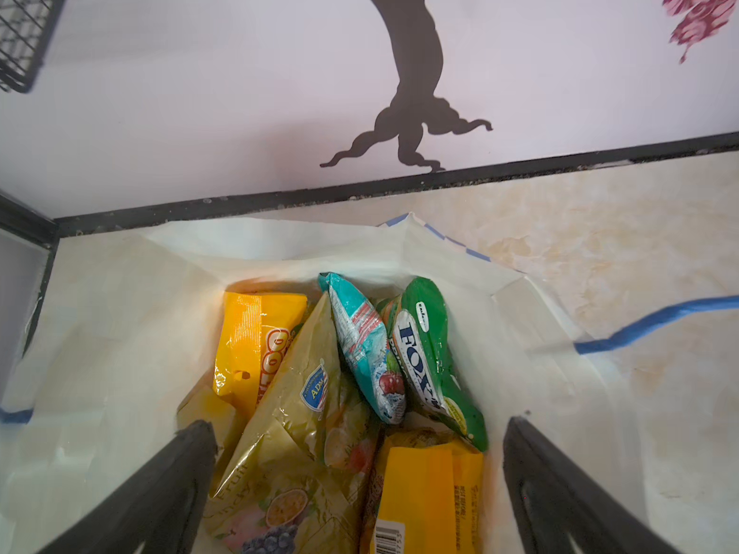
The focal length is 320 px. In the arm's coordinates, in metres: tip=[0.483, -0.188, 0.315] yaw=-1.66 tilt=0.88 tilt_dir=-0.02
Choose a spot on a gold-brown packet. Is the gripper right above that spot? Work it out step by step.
Gold-brown packet: pixel (298, 430)
Going straight down, the gripper lands at: (371, 416)
Error right in the image ≈ -0.055 m
Error up in the image ≈ -0.007 m
Image right, in the arm's axes = (cos(yaw), sin(yaw)) = (cos(-1.66), sin(-1.66)) = (-0.089, -0.996)
Image up, in the arm's axes = (-sin(yaw), cos(yaw)) = (0.996, -0.089)
Move = error right * image right + error up * image up = -0.055 * (-0.089, -0.996) + (-0.007) * (0.996, -0.089) = (-0.002, 0.055) m
Target = tip + move = (0.483, -0.188) + (-0.002, 0.055) = (0.481, -0.133) m
Length of the move = sqrt((-0.002)^2 + 0.055^2) = 0.055 m
Lined up (within 0.02 m)? 0.055 >= 0.02, so no
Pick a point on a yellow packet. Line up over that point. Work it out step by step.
Yellow packet: pixel (426, 499)
Going straight down, the gripper lands at: (371, 416)
Error right in the image ≈ 0.038 m
Error up in the image ≈ -0.046 m
Image right, in the arm's axes = (cos(yaw), sin(yaw)) = (cos(-1.66), sin(-1.66)) = (-0.089, -0.996)
Image up, in the arm's axes = (-sin(yaw), cos(yaw)) = (0.996, -0.089)
Move = error right * image right + error up * image up = 0.038 * (-0.089, -0.996) + (-0.046) * (0.996, -0.089) = (-0.049, -0.034) m
Target = tip + move = (0.483, -0.188) + (-0.049, -0.034) = (0.434, -0.222) m
Length of the move = sqrt((-0.049)^2 + (-0.034)^2) = 0.060 m
Already lined up (within 0.02 m)? 0.060 >= 0.02, so no
